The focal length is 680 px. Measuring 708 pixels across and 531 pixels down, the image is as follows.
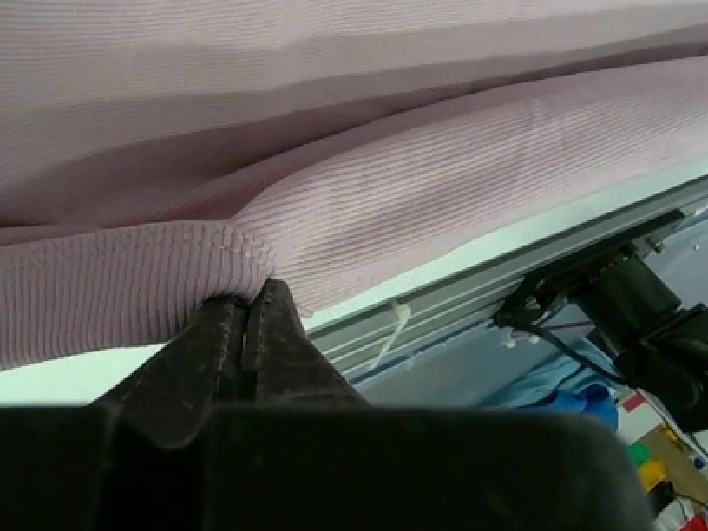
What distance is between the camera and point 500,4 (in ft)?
0.693

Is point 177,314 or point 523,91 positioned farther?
point 523,91

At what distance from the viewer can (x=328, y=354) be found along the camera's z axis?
1.328 ft

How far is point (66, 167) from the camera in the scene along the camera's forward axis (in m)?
0.160

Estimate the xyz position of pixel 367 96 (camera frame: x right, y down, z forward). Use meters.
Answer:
(0.004, -0.053, 0.211)

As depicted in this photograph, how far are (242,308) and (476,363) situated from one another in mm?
551

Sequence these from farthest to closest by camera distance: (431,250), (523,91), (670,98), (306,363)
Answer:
(670,98) → (523,91) → (431,250) → (306,363)

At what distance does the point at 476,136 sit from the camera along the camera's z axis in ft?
0.710

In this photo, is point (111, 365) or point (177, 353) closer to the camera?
point (177, 353)

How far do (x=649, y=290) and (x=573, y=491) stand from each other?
55.9 centimetres

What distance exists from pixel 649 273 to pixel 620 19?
1.100 feet

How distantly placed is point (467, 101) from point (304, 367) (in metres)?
0.157

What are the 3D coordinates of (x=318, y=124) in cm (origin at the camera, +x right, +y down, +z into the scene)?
(-1.1, -4.3, 20.7)

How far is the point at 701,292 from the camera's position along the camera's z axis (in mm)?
842

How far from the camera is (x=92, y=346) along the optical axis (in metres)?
0.142

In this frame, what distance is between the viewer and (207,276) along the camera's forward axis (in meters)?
0.133

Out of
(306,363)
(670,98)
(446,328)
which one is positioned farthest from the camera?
(446,328)

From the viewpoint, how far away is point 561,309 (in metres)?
0.580

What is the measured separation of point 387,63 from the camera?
0.666 feet

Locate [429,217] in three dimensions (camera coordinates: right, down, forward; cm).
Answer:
(2.2, -1.4, 20.3)

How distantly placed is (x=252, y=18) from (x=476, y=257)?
10.75 inches

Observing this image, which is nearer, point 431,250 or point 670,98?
point 431,250

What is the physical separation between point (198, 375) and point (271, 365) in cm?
1.0
